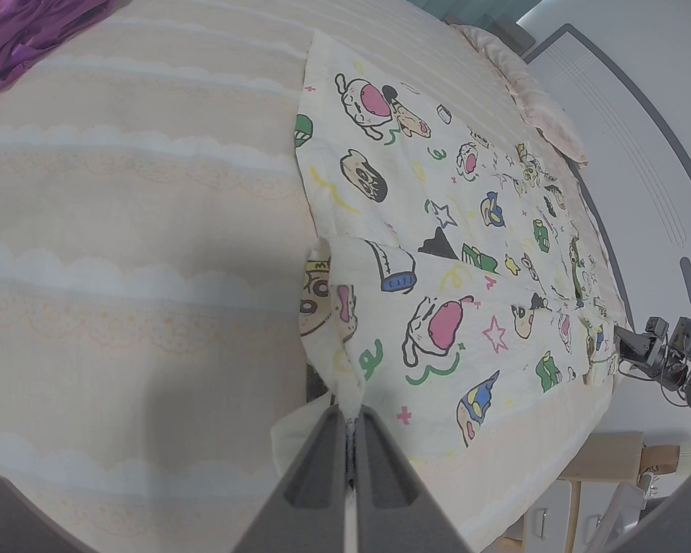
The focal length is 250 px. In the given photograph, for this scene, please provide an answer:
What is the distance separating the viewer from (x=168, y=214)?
0.331 ft

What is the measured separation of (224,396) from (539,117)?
966 millimetres

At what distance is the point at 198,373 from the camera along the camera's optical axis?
87mm

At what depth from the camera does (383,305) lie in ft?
0.343

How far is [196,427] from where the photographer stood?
0.262ft

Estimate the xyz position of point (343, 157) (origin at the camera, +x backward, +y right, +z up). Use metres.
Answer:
(-0.152, -0.002, 0.075)

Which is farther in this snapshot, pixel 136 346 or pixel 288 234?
pixel 288 234

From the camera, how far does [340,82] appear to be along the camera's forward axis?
6.46 inches

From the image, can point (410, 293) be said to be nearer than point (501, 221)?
Yes

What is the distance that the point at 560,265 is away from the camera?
0.280 meters

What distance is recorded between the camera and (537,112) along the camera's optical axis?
56.7cm

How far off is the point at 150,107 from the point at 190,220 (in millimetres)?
87

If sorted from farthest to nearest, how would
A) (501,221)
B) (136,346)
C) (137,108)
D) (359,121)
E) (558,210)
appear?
1. (558,210)
2. (501,221)
3. (359,121)
4. (137,108)
5. (136,346)

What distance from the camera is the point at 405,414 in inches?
3.73

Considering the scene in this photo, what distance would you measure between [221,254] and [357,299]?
0.208 ft

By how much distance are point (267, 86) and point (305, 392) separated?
20.1cm

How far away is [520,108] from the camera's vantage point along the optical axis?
586 millimetres

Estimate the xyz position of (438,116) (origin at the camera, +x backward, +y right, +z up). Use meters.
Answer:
(-0.231, 0.097, 0.168)

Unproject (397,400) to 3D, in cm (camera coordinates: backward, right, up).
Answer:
(-9.6, 2.1, -5.0)

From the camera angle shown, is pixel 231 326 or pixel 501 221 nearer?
pixel 231 326

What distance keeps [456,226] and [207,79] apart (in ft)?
0.715

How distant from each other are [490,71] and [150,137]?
40.86 inches

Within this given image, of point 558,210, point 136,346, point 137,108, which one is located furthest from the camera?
point 558,210
